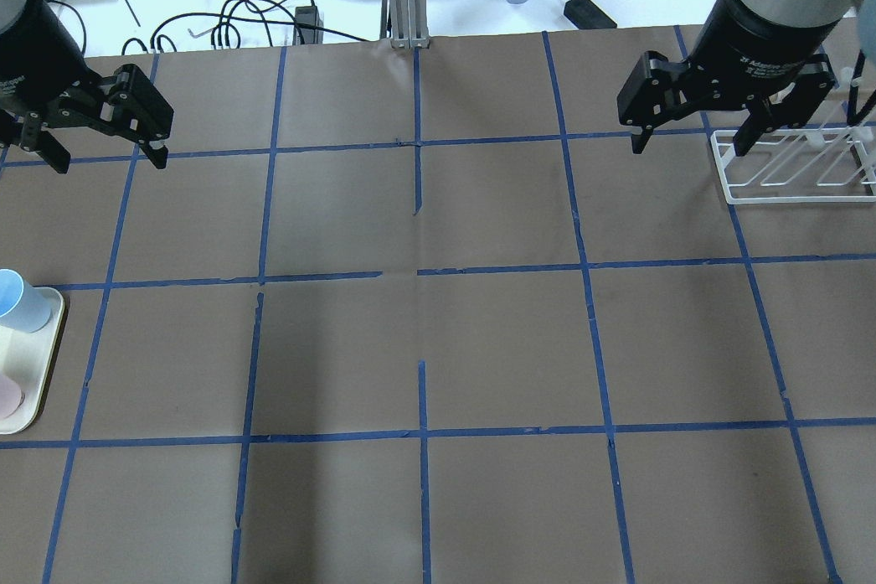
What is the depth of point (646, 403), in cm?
78.3
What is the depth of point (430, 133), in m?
0.987
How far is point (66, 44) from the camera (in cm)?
41.2
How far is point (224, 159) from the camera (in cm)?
99.3
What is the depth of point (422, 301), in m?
0.865
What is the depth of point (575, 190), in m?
0.930
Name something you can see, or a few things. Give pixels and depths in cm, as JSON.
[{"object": "black desk power brick", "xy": [579, 9], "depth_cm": 115.9}]
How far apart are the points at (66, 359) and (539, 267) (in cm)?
71.1
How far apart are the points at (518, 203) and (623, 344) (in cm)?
26.7
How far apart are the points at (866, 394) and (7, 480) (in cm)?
115.5
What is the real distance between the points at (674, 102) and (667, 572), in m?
0.552
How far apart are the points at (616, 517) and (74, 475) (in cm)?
71.4
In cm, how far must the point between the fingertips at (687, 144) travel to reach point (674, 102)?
7.1
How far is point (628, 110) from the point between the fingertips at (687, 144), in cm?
9.4
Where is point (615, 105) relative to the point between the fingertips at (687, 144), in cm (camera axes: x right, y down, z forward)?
-8.3, -2.2, -4.7
